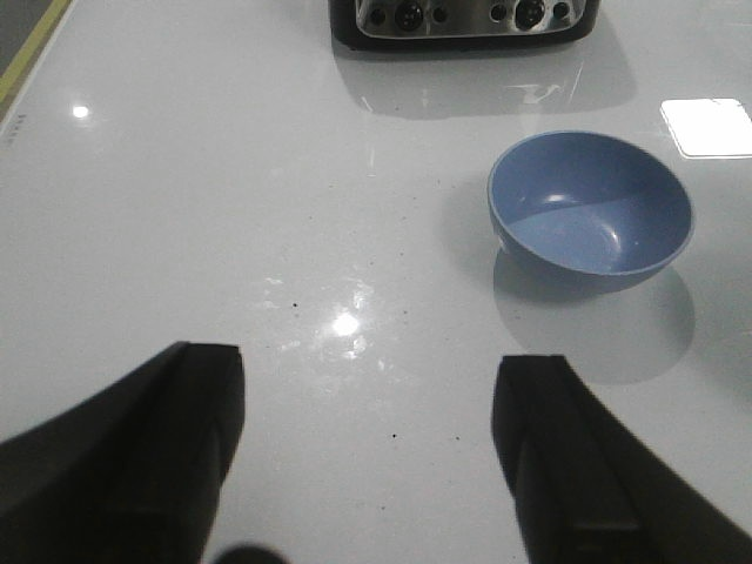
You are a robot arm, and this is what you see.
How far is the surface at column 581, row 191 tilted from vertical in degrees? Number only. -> 39
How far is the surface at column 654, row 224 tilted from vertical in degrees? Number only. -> 26
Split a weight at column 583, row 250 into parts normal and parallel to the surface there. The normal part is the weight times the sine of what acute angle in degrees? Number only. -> 87
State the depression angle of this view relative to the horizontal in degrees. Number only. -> 55
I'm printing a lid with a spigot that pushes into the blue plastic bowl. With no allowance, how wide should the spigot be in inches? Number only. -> 5.1
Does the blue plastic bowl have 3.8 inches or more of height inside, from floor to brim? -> No
